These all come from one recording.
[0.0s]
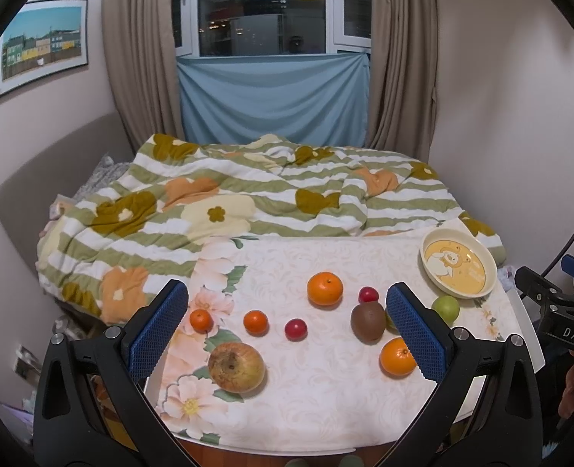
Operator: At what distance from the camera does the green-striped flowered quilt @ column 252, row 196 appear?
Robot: 0.884m
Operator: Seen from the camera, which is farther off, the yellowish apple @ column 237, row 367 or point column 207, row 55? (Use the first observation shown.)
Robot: point column 207, row 55
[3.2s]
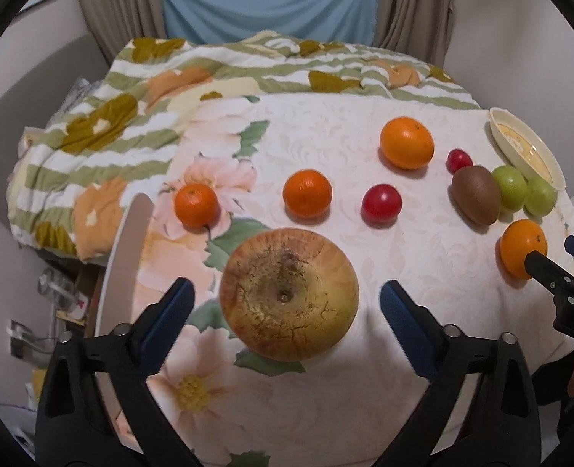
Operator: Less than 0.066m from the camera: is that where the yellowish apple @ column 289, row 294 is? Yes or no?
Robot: no
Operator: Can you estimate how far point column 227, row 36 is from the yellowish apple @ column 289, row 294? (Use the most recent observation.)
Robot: 1.567m
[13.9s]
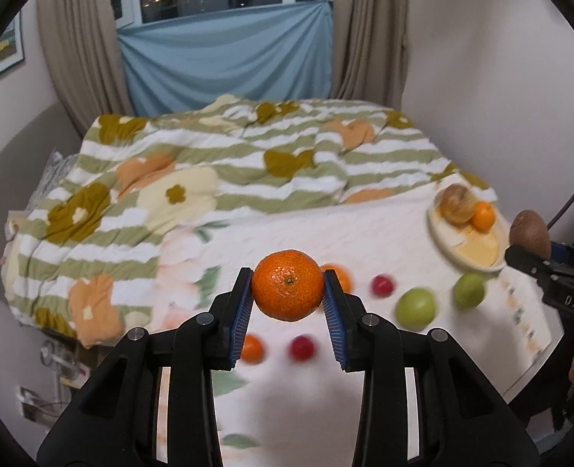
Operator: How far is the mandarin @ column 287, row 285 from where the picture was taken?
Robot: 0.098m
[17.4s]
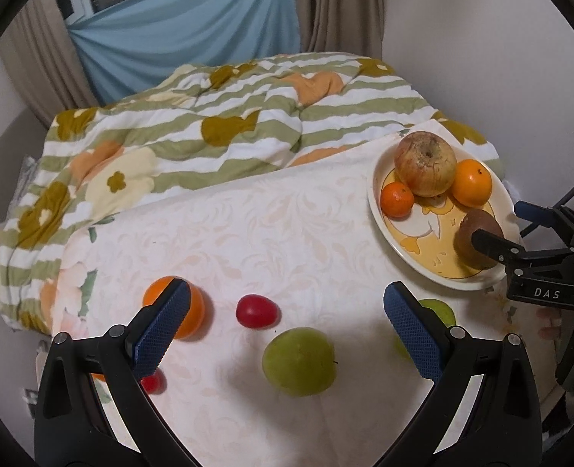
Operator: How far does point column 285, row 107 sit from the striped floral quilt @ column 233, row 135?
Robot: 0.165m
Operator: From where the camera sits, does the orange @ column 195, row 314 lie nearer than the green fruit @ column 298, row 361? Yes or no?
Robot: no
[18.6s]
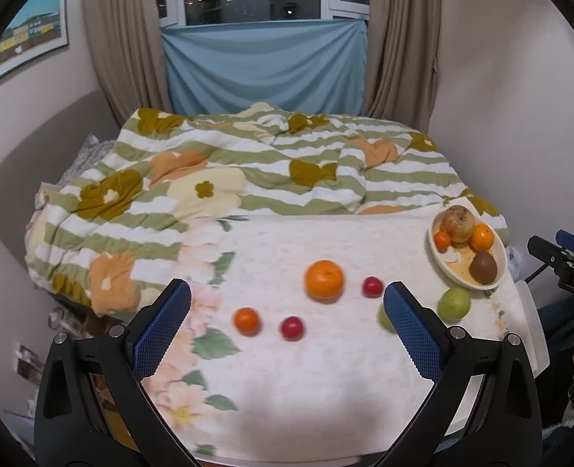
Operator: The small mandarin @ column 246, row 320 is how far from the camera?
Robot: 0.287m
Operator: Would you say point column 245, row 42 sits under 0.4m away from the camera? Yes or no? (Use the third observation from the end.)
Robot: no
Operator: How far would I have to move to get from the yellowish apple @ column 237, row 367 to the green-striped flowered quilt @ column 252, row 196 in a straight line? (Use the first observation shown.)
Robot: 0.710m
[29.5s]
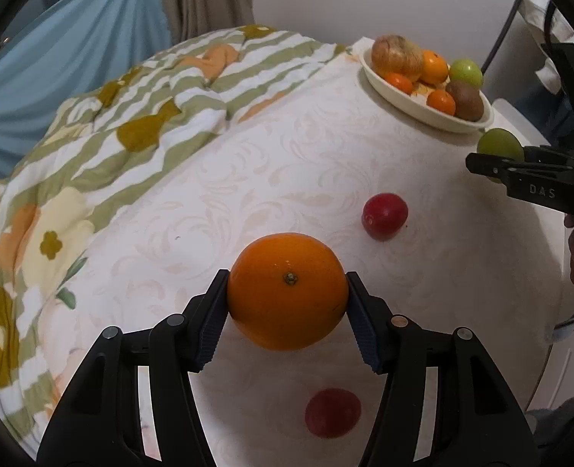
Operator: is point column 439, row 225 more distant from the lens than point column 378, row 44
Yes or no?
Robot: no
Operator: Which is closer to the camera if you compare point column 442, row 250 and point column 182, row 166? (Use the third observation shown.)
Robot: point column 442, row 250
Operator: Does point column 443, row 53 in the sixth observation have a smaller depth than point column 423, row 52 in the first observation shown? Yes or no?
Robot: yes
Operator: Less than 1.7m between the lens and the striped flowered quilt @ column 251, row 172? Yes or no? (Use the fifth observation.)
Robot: yes
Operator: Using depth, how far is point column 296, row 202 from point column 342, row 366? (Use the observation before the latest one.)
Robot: 0.543m
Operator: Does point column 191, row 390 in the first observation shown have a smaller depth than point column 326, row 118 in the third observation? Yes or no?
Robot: yes
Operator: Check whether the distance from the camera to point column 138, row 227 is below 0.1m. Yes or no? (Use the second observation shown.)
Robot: no
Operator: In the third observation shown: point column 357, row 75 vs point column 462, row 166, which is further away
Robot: point column 357, row 75
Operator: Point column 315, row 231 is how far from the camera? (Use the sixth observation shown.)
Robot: 0.164m
